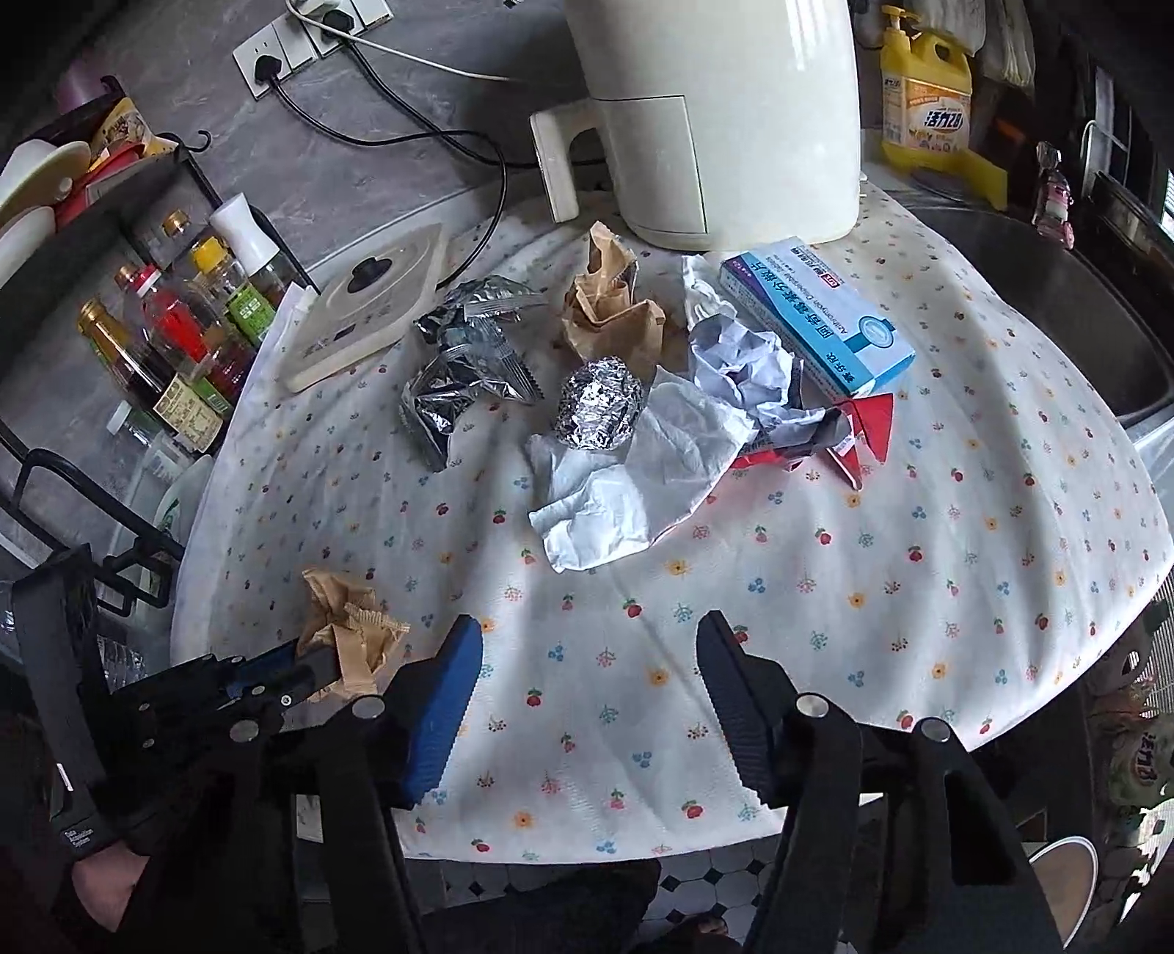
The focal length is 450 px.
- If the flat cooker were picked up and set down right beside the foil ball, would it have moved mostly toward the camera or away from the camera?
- toward the camera
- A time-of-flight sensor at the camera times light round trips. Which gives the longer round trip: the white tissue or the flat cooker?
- the flat cooker
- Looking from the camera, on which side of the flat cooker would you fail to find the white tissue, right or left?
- left
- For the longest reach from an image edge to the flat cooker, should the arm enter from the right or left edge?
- right
